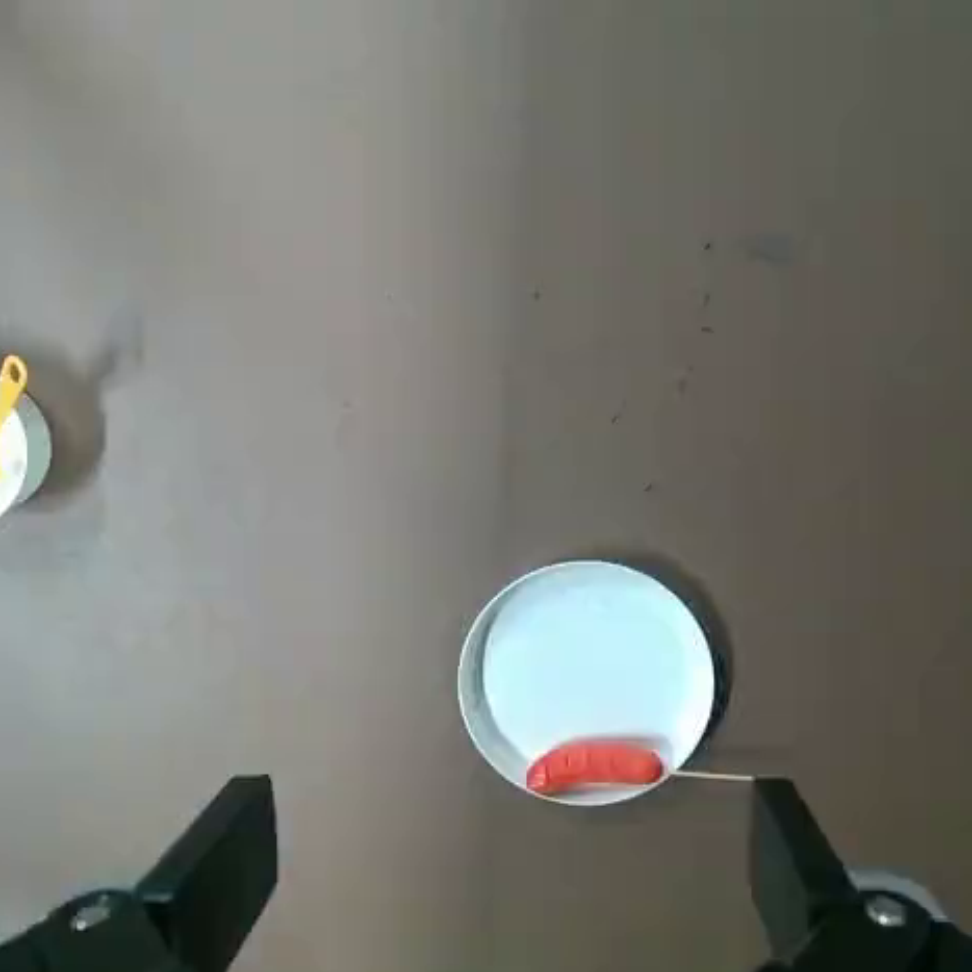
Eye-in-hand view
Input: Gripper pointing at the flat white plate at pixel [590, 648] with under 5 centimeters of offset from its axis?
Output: No
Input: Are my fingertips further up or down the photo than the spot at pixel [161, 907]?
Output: Up.
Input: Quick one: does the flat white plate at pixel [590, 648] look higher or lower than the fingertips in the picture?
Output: Higher.
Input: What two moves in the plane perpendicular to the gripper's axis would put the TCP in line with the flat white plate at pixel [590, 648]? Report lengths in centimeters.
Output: Right 2.7 centimeters, then down 10.1 centimeters.
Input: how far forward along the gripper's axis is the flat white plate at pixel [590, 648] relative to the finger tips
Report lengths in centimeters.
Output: 42.4 centimeters.
